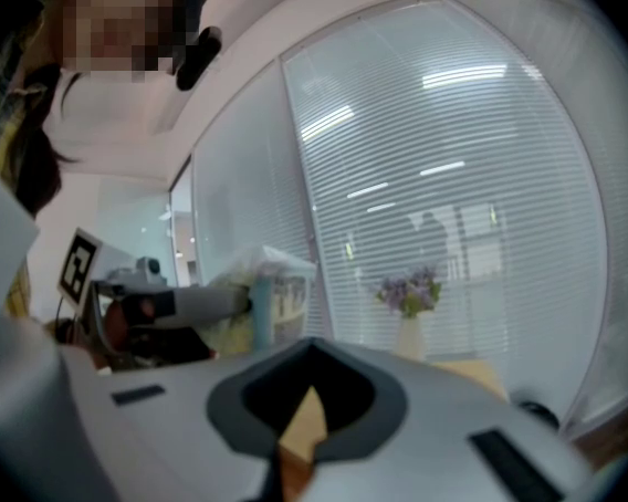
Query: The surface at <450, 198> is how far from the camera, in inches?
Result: 15.4 inches
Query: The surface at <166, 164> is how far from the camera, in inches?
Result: 68.3 inches
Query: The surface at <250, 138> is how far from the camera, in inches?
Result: 32.1 inches
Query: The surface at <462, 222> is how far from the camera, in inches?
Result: 14.9 inches
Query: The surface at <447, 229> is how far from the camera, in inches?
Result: 15.9 inches
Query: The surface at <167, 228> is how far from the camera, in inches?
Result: 64.9 inches
